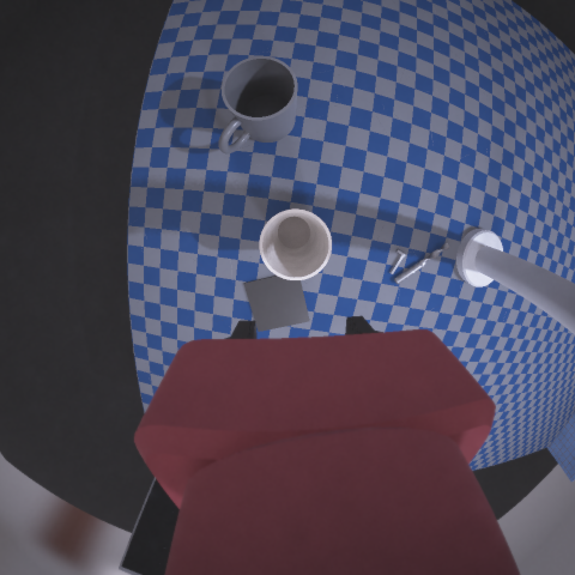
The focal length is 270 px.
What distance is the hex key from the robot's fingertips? 26.4 cm
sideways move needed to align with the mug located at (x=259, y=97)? left: 3.6 cm
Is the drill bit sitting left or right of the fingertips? right
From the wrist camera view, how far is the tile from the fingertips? 23.6 cm
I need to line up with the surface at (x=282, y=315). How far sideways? left: 0.6 cm
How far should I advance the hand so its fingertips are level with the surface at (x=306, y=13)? 23.7 cm
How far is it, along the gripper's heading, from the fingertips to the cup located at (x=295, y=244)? 22.1 cm
